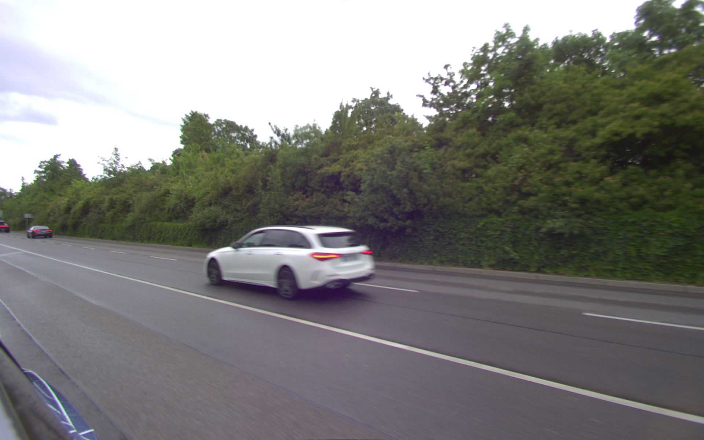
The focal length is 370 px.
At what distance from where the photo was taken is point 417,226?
12.5 metres

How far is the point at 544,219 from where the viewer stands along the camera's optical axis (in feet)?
32.0

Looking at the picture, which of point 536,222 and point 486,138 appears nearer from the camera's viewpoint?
point 536,222

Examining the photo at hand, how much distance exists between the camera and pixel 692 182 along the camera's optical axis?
316 inches

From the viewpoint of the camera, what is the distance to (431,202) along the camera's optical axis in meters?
12.6

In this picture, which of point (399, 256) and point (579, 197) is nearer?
point (399, 256)

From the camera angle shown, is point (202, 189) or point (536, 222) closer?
point (536, 222)

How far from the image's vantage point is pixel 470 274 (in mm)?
10286

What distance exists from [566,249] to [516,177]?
2352 mm

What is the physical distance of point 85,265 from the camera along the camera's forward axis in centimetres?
1399

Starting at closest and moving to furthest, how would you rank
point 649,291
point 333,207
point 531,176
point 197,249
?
point 649,291
point 531,176
point 333,207
point 197,249

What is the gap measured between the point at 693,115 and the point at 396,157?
25.6 feet

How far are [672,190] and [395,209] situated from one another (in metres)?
7.24

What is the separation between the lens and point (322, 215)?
1553cm

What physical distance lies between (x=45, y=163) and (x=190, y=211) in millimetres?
61998

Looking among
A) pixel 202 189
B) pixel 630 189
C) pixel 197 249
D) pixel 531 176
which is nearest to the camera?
pixel 630 189

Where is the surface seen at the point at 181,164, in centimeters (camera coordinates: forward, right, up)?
(3181, -1437, 457)

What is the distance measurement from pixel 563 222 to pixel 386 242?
5400mm

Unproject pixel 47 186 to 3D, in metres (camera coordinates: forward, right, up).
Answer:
(65.10, -53.32, 5.56)

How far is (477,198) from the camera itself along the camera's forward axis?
11.7 m

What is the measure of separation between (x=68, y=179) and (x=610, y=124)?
72541 mm

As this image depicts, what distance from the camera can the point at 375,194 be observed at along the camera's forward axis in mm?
12805

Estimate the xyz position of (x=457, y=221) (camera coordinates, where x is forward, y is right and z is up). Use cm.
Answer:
(1166, 353, -9)
